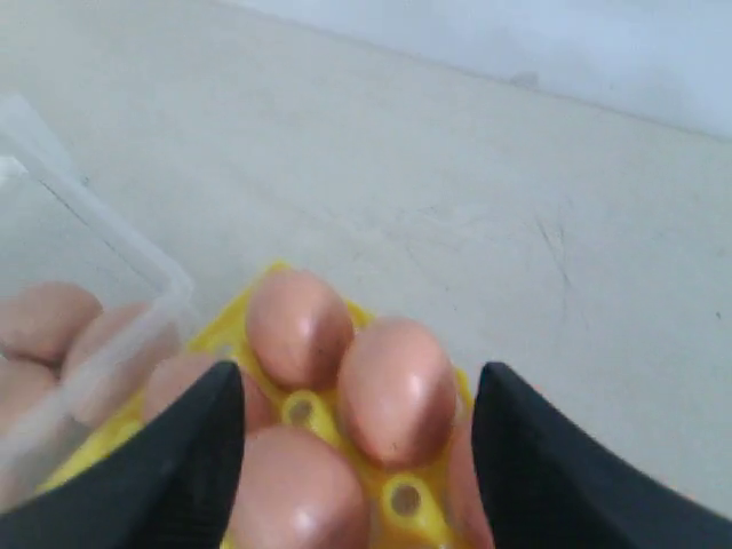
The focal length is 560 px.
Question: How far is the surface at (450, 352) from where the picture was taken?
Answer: about 26.4 centimeters

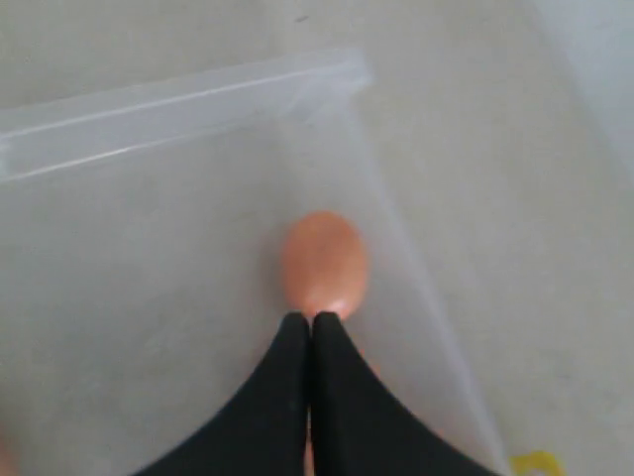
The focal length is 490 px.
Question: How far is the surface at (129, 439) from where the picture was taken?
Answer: about 22.5 centimeters

